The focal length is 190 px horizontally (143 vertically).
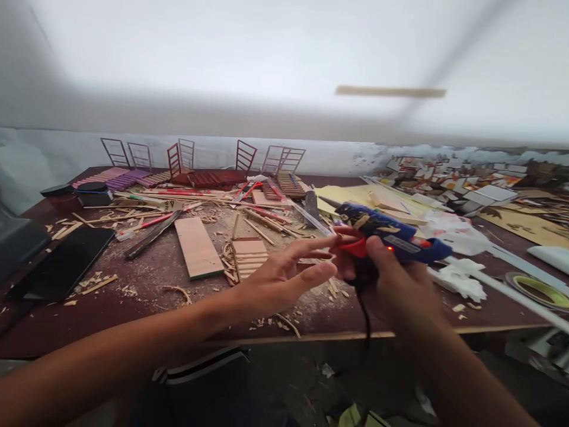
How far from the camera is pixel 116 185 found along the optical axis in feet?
1.312

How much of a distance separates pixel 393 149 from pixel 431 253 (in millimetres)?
754

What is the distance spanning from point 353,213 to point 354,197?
0.444 m

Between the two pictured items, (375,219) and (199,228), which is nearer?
(375,219)

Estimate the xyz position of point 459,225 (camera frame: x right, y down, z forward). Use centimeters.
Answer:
(37.1, 3.5, 56.2)

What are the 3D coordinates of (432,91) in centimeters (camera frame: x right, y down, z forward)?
(37.3, -43.0, 63.9)

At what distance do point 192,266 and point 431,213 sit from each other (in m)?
0.605

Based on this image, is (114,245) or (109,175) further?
(109,175)

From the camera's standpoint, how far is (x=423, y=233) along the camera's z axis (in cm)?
56.5

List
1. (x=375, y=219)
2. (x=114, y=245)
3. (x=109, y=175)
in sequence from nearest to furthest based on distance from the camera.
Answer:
(x=375, y=219), (x=114, y=245), (x=109, y=175)

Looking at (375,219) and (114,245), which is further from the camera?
(114,245)

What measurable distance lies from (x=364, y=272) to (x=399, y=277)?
4.1 centimetres

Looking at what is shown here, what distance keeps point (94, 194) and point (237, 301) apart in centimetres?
41.9

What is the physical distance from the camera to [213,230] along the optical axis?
38.1 cm

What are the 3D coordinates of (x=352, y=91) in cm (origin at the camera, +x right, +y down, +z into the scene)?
(16.8, -43.1, 57.7)

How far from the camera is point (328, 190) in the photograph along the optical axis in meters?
0.646

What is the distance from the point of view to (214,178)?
1.641 ft

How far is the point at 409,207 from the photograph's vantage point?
2.286 feet

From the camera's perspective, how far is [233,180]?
0.523 meters

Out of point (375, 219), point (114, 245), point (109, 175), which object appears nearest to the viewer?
point (375, 219)

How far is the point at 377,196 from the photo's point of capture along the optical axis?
2.305ft

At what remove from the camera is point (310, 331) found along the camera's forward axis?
0.280 meters

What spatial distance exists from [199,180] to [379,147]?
0.679m
